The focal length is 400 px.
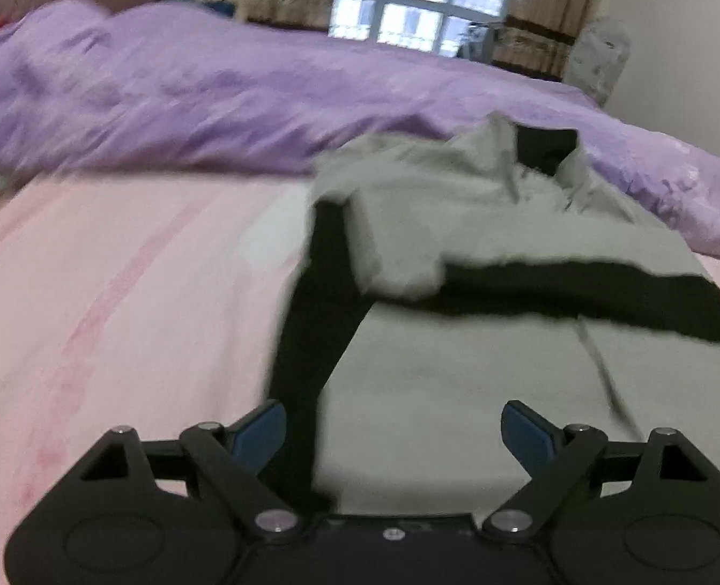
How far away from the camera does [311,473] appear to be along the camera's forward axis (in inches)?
7.81

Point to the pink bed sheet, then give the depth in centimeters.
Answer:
(109, 324), 25.8 centimeters

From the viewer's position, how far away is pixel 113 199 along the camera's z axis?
1.246 feet

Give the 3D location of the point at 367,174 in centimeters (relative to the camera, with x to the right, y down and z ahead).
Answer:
(0.7, -12.3, 40.2)

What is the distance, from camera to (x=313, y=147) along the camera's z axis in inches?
17.61

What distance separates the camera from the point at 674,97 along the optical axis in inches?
53.84

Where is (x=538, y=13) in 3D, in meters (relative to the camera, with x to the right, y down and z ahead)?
(1.038, -1.737, 1.804)

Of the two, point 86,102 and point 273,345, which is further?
point 86,102

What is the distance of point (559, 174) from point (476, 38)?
2661 mm

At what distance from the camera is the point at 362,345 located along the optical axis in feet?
0.868

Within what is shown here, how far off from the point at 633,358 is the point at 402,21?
12.341 feet

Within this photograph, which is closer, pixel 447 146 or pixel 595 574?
pixel 595 574

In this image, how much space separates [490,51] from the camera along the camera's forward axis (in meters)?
2.158

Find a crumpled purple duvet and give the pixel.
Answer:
(227,88)

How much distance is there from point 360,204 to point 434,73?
0.494 meters

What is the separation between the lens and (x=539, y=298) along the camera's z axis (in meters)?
0.317

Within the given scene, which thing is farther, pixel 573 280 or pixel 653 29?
pixel 653 29

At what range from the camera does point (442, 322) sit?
286 millimetres

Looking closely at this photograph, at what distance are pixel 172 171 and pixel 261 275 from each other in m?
0.229
